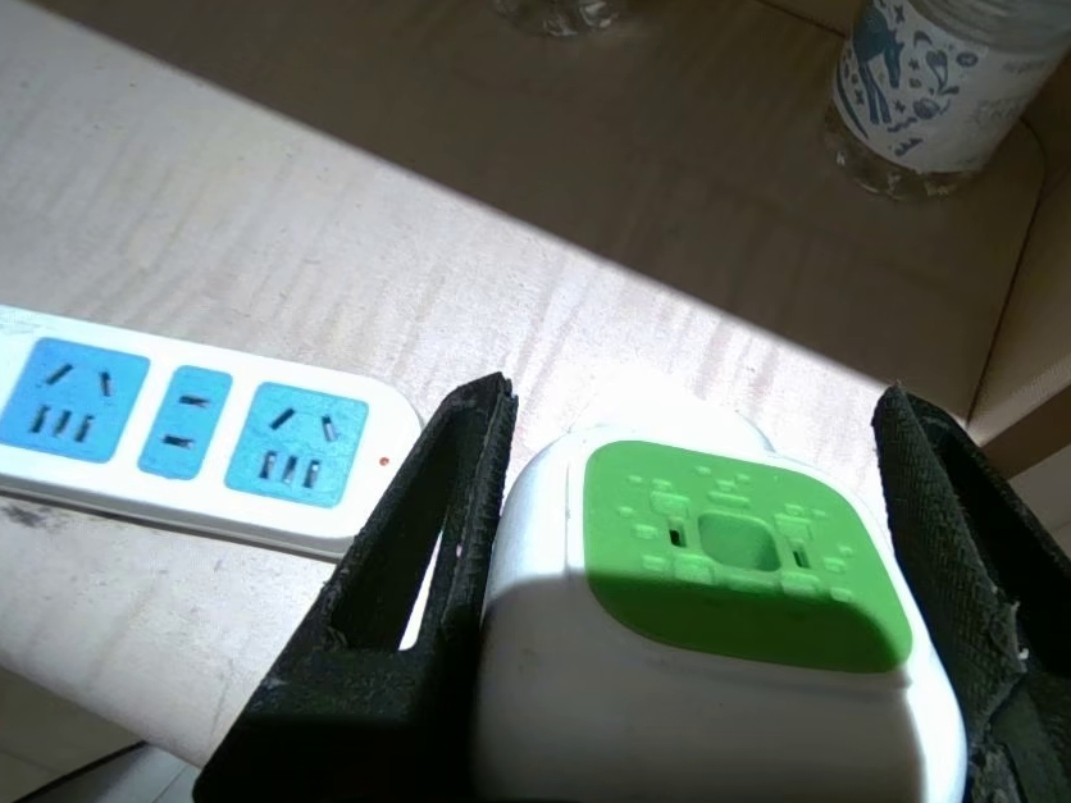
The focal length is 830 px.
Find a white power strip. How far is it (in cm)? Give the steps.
Position in the image: (138, 425)
Edge pixels: (96, 508), (131, 332)
Apparent size = √((131 − 96)² + (508 − 332)²) = 179 px
True size ≈ 5.4 cm
Distance = focal length × true size ÷ apparent size = 830 × 5.4 ÷ 179 = 25.0 cm
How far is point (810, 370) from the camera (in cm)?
29.6
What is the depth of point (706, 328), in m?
0.299
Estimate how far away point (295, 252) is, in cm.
30.0
